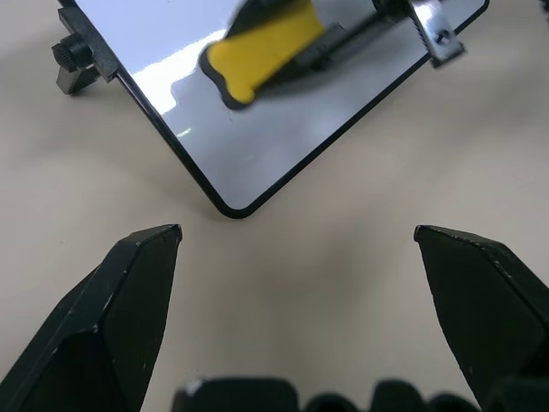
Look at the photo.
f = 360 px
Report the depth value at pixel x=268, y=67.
about 181mm
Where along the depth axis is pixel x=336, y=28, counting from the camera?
about 172mm
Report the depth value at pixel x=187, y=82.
about 173mm
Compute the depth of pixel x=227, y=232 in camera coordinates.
about 186mm
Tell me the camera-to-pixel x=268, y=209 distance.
about 195mm
